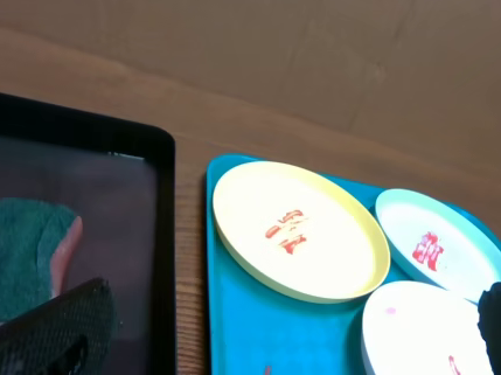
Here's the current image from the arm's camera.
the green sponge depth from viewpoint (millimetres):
210
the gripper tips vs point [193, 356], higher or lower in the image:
higher
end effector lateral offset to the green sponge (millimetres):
left 165
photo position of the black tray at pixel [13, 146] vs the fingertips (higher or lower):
higher
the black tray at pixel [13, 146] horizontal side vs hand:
left
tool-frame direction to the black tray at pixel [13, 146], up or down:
down
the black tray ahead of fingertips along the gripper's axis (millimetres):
225
